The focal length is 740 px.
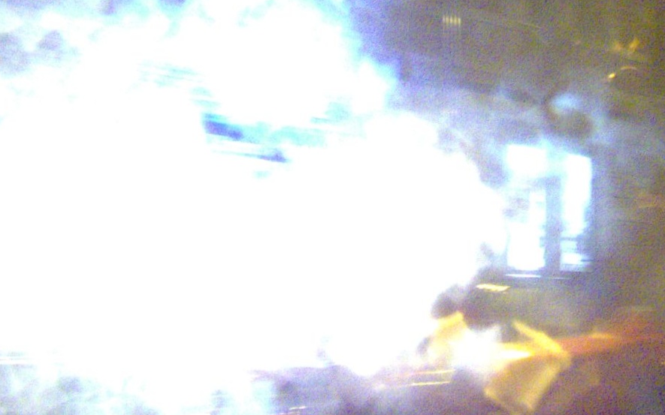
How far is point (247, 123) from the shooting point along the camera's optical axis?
830 centimetres

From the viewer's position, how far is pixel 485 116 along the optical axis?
10.3 m

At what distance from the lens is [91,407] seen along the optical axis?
7168 millimetres

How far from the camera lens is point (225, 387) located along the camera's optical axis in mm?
4443

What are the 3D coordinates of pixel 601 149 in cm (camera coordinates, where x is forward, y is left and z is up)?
(1165, -412, 83)

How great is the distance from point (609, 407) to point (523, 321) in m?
0.99

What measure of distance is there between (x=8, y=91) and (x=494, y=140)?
6231 mm

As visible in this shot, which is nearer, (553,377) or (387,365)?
(387,365)

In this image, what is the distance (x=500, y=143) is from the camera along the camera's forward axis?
1042 centimetres

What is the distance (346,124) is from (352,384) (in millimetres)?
5349

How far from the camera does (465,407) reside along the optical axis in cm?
471

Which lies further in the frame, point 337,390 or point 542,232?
point 542,232

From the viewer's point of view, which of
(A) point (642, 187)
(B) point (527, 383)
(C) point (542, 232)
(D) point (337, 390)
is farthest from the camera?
(A) point (642, 187)

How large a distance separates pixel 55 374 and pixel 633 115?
945cm

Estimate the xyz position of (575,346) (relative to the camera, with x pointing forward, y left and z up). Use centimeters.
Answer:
(534, -175, -97)

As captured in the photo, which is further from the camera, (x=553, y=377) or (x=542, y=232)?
(x=542, y=232)

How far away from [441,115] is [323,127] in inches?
75.5

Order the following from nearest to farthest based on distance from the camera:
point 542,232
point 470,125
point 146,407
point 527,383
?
point 527,383, point 146,407, point 470,125, point 542,232

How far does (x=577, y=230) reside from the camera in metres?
11.7

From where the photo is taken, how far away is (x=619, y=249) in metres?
11.6

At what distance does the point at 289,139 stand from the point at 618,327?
431cm

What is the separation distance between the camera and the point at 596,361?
540 centimetres

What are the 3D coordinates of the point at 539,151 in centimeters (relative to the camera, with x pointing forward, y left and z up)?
(1118, -305, 76)
